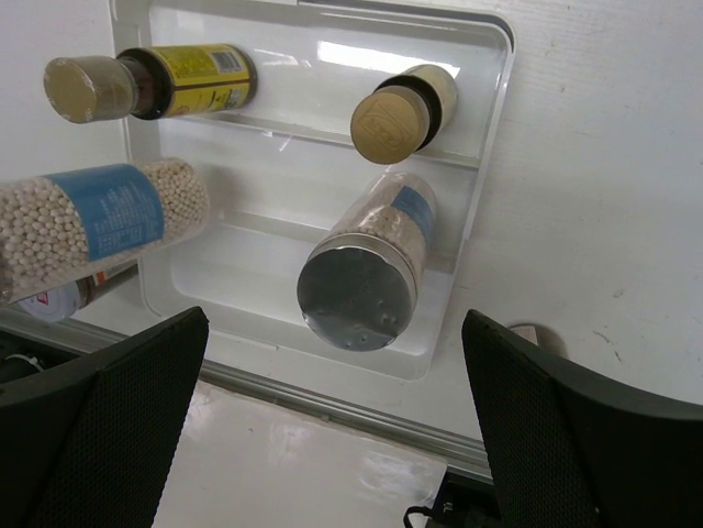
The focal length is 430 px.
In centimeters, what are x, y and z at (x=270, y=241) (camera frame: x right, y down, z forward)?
(-7.1, -2.5, 37.8)

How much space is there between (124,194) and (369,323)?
0.532 ft

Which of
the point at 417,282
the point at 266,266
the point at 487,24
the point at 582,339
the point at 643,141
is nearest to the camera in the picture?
the point at 417,282

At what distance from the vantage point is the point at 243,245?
0.387 meters

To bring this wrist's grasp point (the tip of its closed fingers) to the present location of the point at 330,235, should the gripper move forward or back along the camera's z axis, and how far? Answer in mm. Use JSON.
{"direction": "forward", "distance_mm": 65}

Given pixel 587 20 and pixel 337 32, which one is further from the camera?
pixel 337 32

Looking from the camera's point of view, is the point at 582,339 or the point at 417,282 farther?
the point at 582,339

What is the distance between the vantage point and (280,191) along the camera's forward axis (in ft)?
1.166

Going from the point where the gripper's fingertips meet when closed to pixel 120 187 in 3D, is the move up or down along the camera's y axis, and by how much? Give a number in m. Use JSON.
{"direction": "up", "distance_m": 0.065}

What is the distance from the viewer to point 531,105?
0.942 feet

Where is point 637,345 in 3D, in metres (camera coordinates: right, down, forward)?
(0.225, 0.059, 0.335)

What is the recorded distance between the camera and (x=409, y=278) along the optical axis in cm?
19.8

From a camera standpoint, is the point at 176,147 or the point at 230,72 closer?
the point at 230,72

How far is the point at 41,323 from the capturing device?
0.521m

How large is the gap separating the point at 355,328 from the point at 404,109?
0.102 meters

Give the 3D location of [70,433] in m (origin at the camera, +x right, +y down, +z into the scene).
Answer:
(-0.052, 0.030, 0.079)

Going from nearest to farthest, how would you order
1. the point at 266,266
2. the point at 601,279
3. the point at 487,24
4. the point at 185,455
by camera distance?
the point at 487,24 → the point at 601,279 → the point at 266,266 → the point at 185,455

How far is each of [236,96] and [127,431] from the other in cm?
25.8

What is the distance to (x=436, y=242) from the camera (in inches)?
13.36

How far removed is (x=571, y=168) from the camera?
0.297 m

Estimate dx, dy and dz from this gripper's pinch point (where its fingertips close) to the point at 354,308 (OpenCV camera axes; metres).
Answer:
(0.007, 0.001, 0.056)

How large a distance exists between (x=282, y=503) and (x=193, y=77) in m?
0.487

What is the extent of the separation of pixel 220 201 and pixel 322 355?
0.526 feet

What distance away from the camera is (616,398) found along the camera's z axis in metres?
0.075

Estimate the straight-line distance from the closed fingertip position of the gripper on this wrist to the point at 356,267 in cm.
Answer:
5.1

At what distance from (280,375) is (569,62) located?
36.8 cm

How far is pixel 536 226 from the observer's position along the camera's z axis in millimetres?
318
